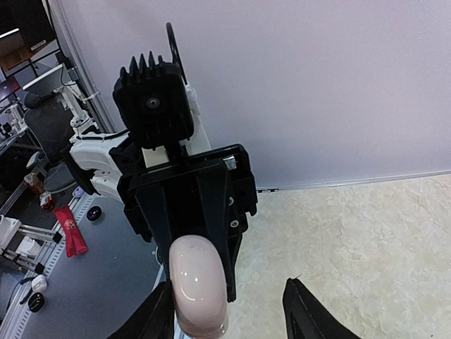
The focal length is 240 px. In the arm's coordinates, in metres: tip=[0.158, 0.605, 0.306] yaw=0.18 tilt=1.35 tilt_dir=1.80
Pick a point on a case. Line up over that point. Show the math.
Case: at (199, 282)
Spot straight below the gripper: (229, 292)
Gap right in the picture ≈ -0.008 m
Gap up in the picture ≈ -0.002 m
Picture right, in the arm's axes = (cos(yaw), sin(yaw)) = (cos(0.18), sin(0.18)) = (0.984, 0.179)
Picture up, in the arm's axes = (-sin(yaw), cos(yaw)) = (-0.179, 0.984)
Move = gap right · picture right + gap up · picture up = -0.008 · (0.984, 0.179) + (-0.002) · (-0.179, 0.984) = (-0.008, -0.003) m
Goal = tip + move = (0.158, 0.605) + (-0.008, -0.003) = (0.150, 0.602) m
Distance to move = √((-0.008)² + (-0.003)²) = 0.009 m
Lined up before moving (within 0.02 m)? 0.009 < 0.02, so yes
